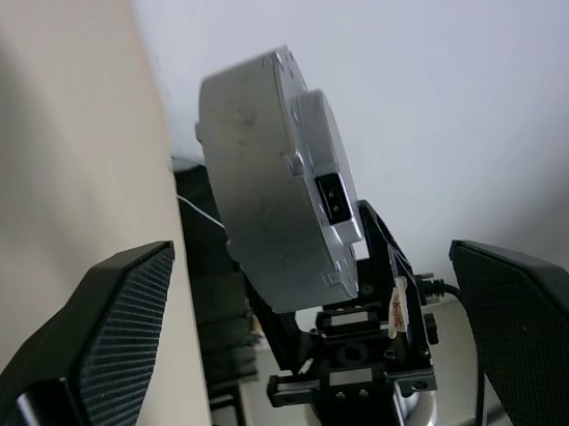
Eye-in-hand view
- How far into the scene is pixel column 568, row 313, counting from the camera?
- Approximately 6.3 centimeters.
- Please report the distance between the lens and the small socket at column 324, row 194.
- Its depth is about 11.2 centimeters.
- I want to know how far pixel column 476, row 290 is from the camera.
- Approximately 9.2 centimeters.
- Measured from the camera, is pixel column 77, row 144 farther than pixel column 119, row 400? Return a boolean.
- True
